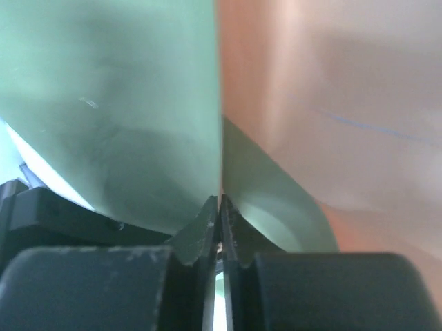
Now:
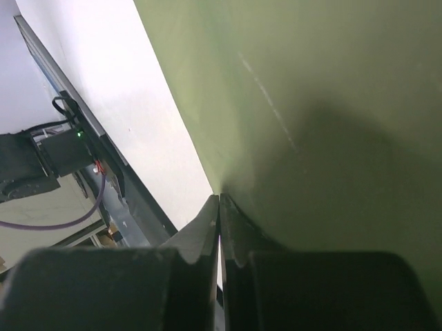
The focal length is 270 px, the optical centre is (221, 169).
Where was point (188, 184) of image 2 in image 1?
hidden
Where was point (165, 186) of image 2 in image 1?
hidden
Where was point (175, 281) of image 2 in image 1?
on the gripper
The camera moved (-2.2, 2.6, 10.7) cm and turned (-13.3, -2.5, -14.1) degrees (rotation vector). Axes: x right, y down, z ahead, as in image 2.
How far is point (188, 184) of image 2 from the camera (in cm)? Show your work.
In image 1: hidden, so can't triangulate
Estimated depth ≈ 19.8 cm
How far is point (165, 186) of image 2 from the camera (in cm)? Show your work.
In image 1: hidden, so can't triangulate
Estimated depth ≈ 24.5 cm
